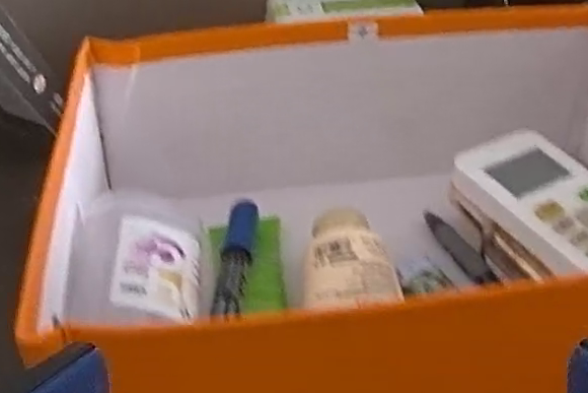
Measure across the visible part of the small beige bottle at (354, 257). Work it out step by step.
True span ≈ 3.8 cm
Edges: (304, 261), (388, 255)
Span in pixels = √((388 − 304)² + (261 − 255)²) = 84 px
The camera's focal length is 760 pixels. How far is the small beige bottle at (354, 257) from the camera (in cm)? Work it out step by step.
Depth = focal length × true span ÷ span in pixels = 760 × 3.8 ÷ 84 = 34.4 cm
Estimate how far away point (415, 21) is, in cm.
38.5
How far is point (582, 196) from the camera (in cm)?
33.6
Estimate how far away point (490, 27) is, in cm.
39.4
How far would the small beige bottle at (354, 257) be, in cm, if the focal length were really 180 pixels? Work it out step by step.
Depth = focal length × true span ÷ span in pixels = 180 × 3.8 ÷ 84 = 8.1 cm
